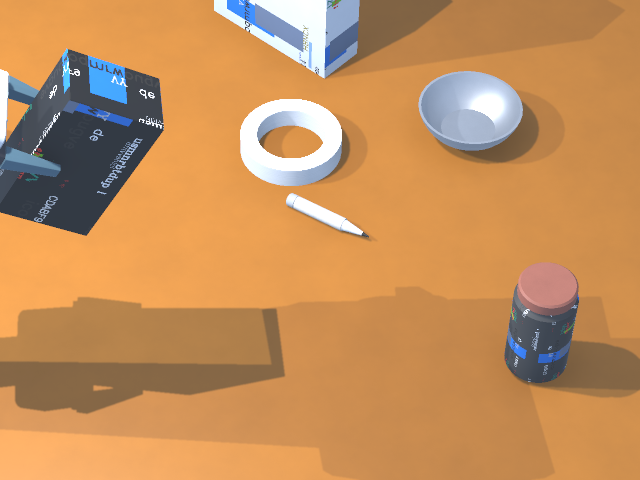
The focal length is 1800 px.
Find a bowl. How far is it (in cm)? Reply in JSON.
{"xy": [470, 110], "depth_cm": 205.2}
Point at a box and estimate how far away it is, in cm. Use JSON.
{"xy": [83, 137], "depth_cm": 158.0}
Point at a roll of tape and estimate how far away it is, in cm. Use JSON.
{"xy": [285, 166], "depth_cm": 196.0}
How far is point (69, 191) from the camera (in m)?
1.632
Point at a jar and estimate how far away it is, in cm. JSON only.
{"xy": [541, 322], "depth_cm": 172.2}
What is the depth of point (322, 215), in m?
1.928
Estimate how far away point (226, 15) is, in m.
2.151
